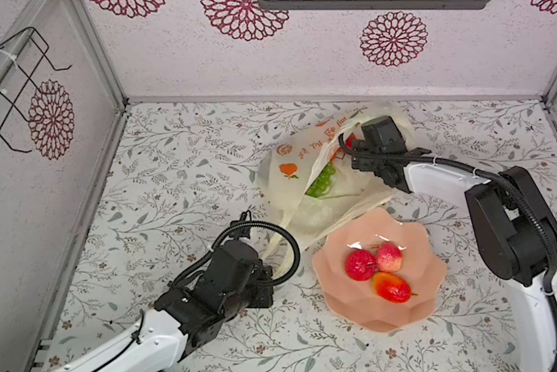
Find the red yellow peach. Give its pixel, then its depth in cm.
(390, 257), 88.5 cm
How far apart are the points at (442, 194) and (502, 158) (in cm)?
48.8
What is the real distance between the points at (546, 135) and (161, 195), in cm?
95.9
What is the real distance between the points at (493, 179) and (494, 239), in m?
0.086
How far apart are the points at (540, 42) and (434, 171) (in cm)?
65.0
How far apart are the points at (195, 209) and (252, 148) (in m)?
0.207
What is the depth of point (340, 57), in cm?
119.2
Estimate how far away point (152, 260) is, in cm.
94.4
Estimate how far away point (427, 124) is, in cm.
119.1
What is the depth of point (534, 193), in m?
0.609
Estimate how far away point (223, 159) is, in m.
1.112
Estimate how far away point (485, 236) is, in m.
0.601
